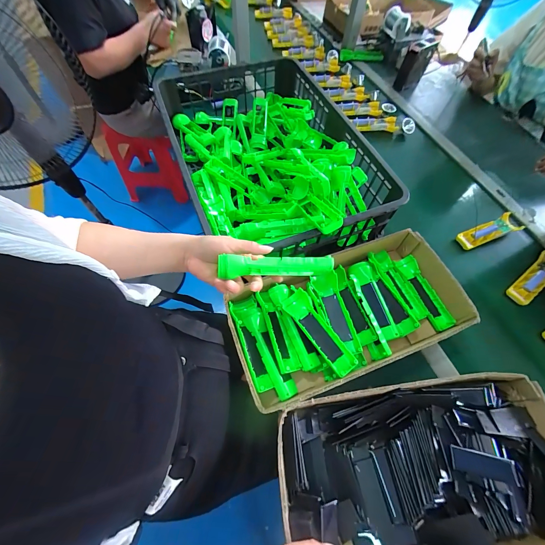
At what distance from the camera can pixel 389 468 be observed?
39.4 centimetres

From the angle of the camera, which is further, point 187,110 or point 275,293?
point 187,110

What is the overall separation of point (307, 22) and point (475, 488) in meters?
1.348

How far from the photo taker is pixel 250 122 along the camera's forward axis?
28.19 inches

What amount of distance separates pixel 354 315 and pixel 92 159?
76.28 inches

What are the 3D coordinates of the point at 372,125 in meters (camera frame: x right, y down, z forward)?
(0.298, -0.436, 0.770)

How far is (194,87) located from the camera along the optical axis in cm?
73.0

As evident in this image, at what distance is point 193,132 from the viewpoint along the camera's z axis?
0.699 meters

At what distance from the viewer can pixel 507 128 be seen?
0.857 metres

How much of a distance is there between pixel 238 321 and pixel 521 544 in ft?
1.657

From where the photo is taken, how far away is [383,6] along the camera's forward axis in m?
0.869

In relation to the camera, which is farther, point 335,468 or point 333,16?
point 333,16

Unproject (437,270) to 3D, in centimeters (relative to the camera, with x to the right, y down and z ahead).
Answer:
(33.5, -0.4, 52.6)

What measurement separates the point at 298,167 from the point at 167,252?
0.344m

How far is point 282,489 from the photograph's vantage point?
0.345 m

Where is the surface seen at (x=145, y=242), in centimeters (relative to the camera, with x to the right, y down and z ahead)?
(-18.0, -4.2, 36.6)

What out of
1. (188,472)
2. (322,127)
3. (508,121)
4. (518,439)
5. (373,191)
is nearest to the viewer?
(188,472)

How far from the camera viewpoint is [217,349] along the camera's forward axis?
411 mm

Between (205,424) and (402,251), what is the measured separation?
1.683 ft

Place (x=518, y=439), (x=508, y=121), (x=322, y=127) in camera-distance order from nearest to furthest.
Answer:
(x=518, y=439)
(x=322, y=127)
(x=508, y=121)

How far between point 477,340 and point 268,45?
50.68 inches

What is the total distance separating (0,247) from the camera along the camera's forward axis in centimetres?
18.2

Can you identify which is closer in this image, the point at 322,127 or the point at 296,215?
the point at 296,215
